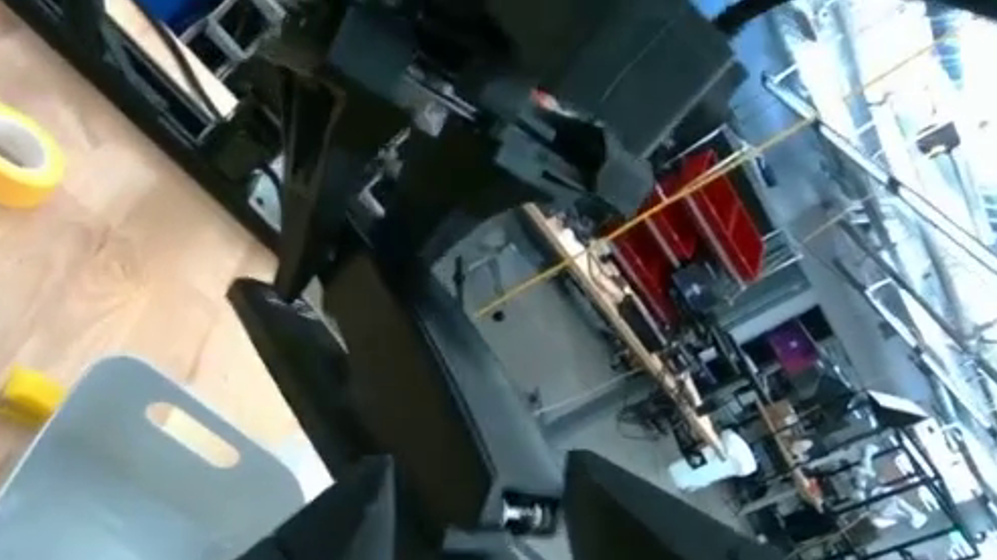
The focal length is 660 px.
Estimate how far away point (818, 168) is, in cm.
480.0
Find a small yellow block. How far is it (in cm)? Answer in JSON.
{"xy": [31, 395], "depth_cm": 33.4}
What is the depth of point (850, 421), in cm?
465.4
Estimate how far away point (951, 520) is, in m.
4.387
